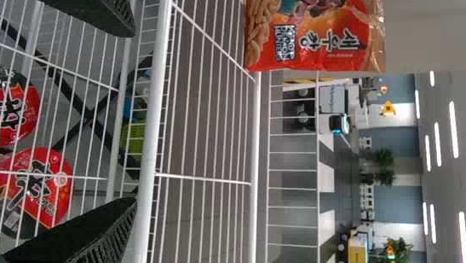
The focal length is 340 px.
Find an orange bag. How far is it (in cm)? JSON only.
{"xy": [307, 23], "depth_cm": 47.6}
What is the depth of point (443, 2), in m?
1.462
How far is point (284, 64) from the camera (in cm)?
49.7
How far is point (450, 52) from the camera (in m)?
1.816
